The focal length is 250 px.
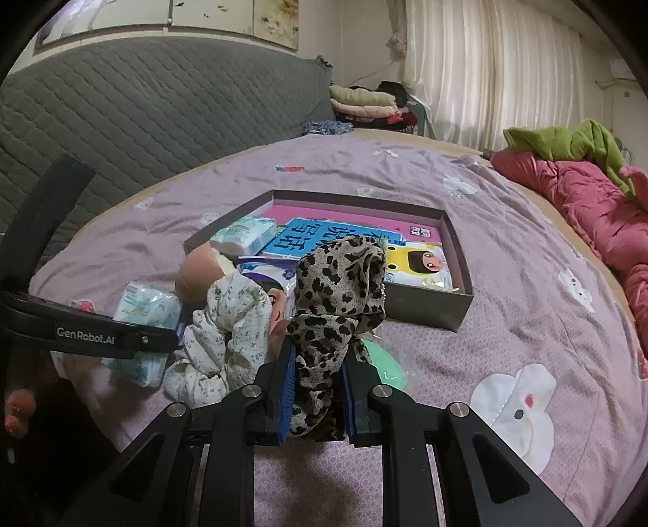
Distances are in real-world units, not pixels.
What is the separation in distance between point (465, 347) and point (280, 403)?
17.5 cm

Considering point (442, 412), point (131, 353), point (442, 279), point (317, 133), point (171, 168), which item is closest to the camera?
point (442, 412)

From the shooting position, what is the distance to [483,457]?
0.04 m

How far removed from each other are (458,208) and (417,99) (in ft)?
8.37

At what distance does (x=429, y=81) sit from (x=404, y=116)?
2.581ft

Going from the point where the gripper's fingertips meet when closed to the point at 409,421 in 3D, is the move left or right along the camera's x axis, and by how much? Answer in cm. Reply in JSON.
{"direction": "right", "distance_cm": 2.4}

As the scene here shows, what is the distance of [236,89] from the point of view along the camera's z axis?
0.78 meters

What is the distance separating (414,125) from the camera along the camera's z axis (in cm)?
195.1

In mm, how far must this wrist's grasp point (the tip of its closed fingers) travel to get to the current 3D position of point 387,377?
46

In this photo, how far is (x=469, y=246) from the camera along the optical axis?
1.027 feet

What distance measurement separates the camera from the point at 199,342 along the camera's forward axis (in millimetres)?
149

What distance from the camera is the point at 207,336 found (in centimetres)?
14.9

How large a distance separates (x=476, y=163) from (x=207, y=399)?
92.2cm

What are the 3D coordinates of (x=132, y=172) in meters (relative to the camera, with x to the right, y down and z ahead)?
(-0.529, -0.298, 0.513)

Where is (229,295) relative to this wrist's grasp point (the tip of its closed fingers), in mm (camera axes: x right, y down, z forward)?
(-61, -25, 28)

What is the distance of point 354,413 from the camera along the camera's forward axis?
0.228 feet

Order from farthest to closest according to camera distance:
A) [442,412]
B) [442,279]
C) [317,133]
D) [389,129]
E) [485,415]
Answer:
1. [389,129]
2. [317,133]
3. [442,279]
4. [485,415]
5. [442,412]

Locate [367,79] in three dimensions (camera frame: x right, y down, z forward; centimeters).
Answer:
(50.8, -210.9, 201.7)

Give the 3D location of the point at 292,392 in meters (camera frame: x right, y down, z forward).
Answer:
(-0.011, 0.046, 0.092)

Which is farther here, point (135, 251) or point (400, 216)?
point (400, 216)

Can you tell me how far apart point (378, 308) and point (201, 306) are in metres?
0.14

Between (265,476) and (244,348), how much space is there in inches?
3.18

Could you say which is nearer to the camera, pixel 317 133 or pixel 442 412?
pixel 442 412

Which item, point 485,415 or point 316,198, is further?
point 316,198

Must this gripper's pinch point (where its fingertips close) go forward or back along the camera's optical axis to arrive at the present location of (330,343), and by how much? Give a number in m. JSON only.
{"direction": "back", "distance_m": 0.030}

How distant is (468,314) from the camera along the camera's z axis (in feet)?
0.69

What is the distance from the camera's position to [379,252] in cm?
11.2
